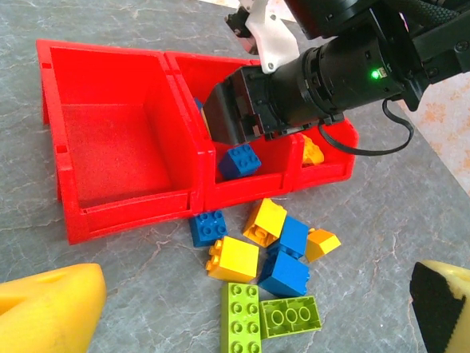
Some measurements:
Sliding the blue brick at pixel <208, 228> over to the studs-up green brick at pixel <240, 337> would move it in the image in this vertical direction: down.
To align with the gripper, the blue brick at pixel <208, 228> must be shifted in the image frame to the right.
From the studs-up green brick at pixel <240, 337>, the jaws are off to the right as seen in the photo.
